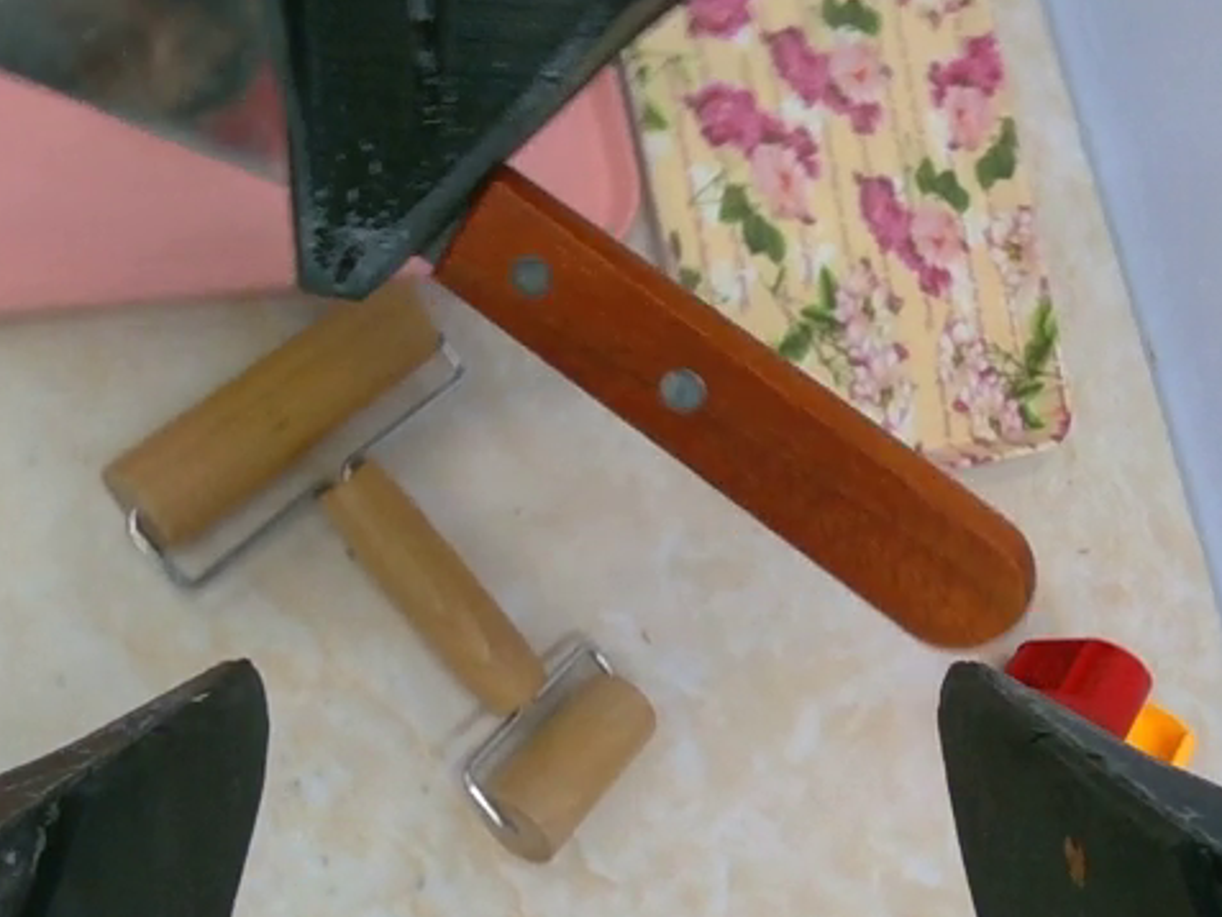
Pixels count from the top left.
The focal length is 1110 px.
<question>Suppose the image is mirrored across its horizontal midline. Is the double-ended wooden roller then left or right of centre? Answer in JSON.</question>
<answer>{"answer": "left"}</answer>
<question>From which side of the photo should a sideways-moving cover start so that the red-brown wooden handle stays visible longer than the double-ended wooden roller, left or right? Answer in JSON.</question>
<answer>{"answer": "left"}</answer>
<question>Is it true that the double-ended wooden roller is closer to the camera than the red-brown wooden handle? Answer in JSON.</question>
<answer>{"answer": "no"}</answer>
